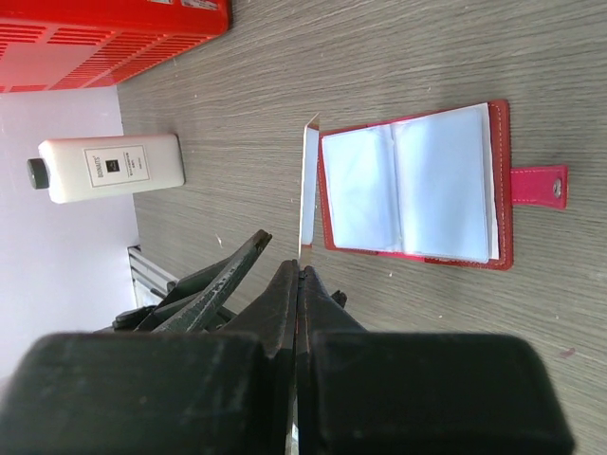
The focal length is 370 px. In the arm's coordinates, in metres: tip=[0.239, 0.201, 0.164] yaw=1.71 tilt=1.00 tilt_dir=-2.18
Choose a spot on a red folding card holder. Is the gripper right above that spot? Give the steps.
Red folding card holder: pixel (522, 185)
Going straight down, the gripper lands at: (461, 219)
Error right in the picture ≈ 0.031 m
Error up in the picture ≈ 0.026 m
Picture right, in the arm's axes = (cos(yaw), sin(yaw)) = (cos(1.71), sin(1.71)) = (-0.139, 0.990)
Picture up, in the arm's axes = (-sin(yaw), cos(yaw)) = (-0.990, -0.139)
Move = error right · picture right + error up · picture up = 0.031 · (-0.139, 0.990) + 0.026 · (-0.990, -0.139) = (-0.030, 0.027) m
Goal = tip + move = (0.239, 0.201) + (-0.030, 0.027) = (0.209, 0.228) m
Length of the move = √((-0.030)² + 0.027²) = 0.040 m
Lined up (within 0.02 m)? 0.040 ≥ 0.02, so no
